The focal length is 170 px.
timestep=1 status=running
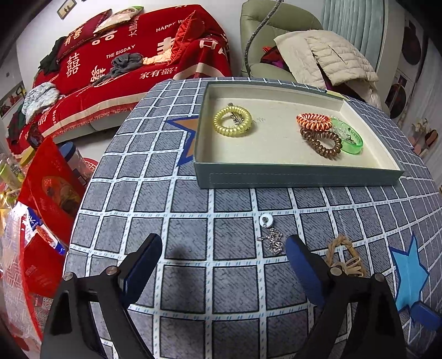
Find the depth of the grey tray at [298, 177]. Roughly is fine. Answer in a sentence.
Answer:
The camera sees the grey tray at [298, 177] at a depth of 15cm.
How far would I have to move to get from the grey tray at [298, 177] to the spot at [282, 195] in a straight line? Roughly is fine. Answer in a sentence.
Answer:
The estimated distance from the spot at [282, 195] to the grey tray at [298, 177] is 2cm.
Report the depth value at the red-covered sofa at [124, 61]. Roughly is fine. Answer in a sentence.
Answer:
Looking through the camera, the red-covered sofa at [124, 61] is about 81cm away.
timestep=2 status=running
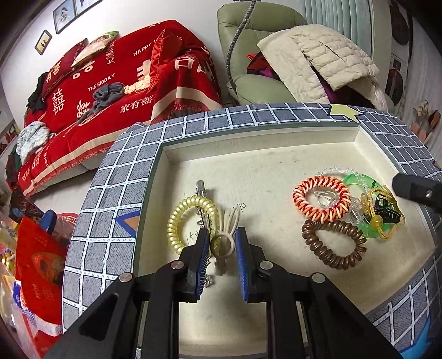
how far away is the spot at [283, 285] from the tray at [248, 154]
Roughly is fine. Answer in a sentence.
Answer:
The vector from the tray at [248, 154] to the spot at [283, 285] has a length of 16cm.
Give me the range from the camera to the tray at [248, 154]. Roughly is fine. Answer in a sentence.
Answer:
Looking through the camera, the tray at [248, 154] is about 20cm away.
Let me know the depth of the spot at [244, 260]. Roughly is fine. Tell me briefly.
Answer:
From the lens, the spot at [244, 260] is about 8cm away.
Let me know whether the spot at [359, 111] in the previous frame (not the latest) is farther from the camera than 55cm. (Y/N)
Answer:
N
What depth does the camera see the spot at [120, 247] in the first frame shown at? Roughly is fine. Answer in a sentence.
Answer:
The range from the camera to the spot at [120, 247] in the first frame shown is 12cm.
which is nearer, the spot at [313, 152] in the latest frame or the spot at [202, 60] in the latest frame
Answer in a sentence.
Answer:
Between the spot at [313, 152] in the latest frame and the spot at [202, 60] in the latest frame, the one that comes first in depth is the spot at [313, 152] in the latest frame.
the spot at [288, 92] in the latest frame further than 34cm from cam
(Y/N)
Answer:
Y
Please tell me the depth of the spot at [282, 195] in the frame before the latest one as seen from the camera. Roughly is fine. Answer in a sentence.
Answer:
The distance from the camera to the spot at [282, 195] in the frame before the latest one comes out to 16cm.
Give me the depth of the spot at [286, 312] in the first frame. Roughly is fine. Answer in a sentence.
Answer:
The camera is separated from the spot at [286, 312] in the first frame by 10cm.
